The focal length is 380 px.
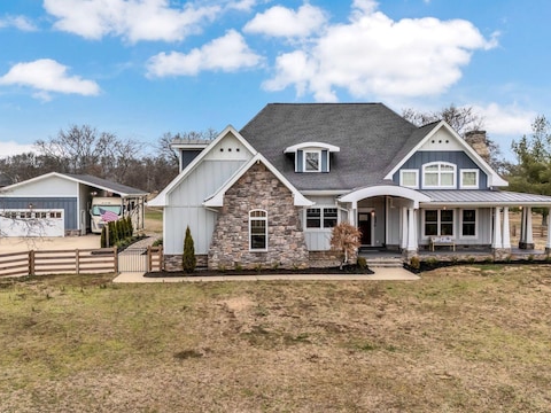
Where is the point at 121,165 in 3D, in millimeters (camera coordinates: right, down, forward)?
(-26664, -7020, 64899)

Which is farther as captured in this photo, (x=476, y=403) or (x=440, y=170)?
(x=440, y=170)

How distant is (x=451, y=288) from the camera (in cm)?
1352

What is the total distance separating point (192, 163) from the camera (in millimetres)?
15895

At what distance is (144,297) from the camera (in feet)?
39.3

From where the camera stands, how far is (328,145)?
64.8ft

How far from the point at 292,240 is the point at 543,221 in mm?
30456

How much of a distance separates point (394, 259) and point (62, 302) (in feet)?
43.5

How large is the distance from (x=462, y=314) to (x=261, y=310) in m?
5.47

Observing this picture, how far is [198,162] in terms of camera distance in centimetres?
1606

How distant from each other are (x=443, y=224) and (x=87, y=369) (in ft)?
57.2

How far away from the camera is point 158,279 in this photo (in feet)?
47.8

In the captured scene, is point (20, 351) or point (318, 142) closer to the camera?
point (20, 351)

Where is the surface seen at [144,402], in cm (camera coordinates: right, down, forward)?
(-207, 308, 594)

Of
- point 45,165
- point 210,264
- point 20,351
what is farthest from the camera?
point 45,165

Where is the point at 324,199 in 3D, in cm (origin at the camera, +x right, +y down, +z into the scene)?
(223, -34, 1783)

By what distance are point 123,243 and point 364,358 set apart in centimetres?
1914

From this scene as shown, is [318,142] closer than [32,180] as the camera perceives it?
Yes

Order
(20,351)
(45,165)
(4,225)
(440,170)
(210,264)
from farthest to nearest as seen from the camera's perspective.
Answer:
(45,165) → (4,225) → (440,170) → (210,264) → (20,351)

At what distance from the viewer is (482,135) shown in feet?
71.9

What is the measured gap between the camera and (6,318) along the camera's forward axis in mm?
9819

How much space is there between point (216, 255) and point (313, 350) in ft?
27.4

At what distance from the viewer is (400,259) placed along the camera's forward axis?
17512 mm
